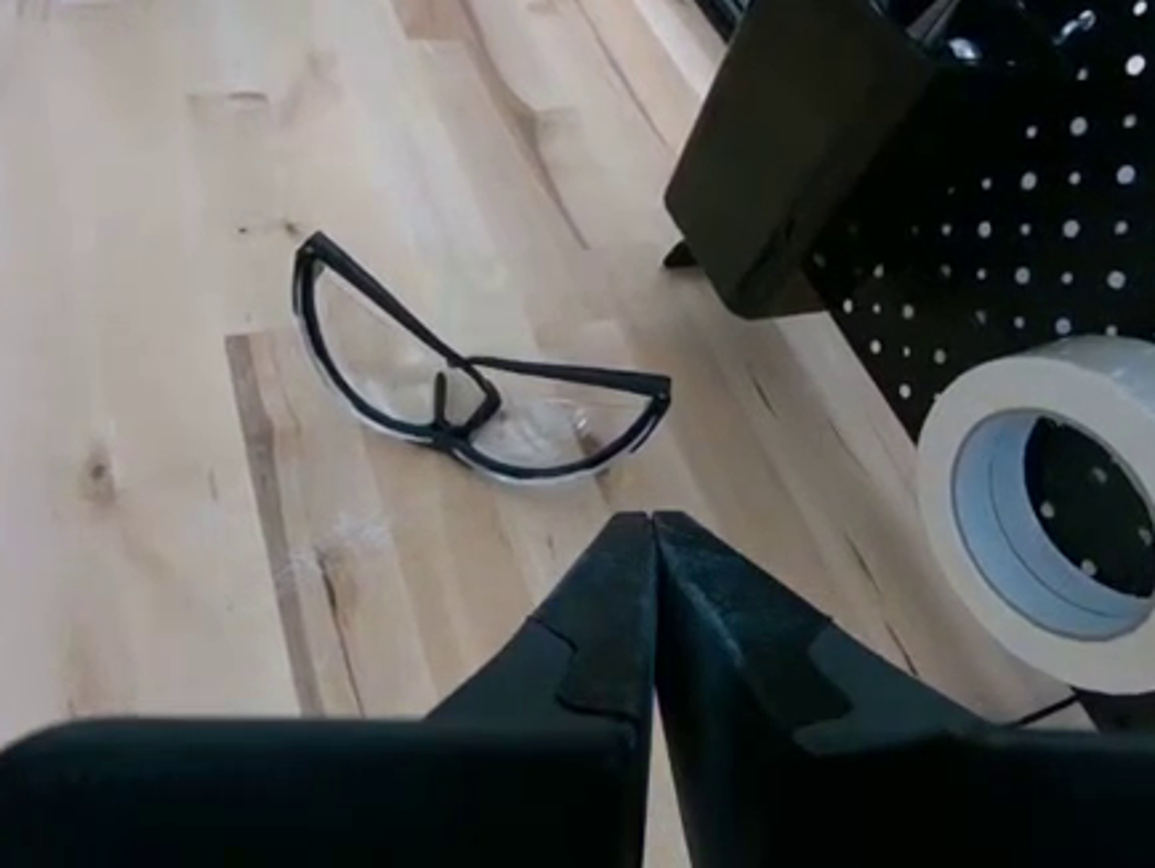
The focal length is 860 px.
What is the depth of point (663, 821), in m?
0.288
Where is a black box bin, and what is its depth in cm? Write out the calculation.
Position in the image: (805, 126)
Edges: (749, 14), (912, 193)
Size in the image = √((912 - 749)² + (193 - 14)²) = 242 px
Actual size ≈ 8.9 cm
Distance from the camera = focal length · actual size / size in the image = 860 · 8.9 / 242 = 31.6 cm
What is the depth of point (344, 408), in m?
0.349
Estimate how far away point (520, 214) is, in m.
0.444
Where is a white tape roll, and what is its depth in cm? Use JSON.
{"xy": [1111, 509], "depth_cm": 31.2}
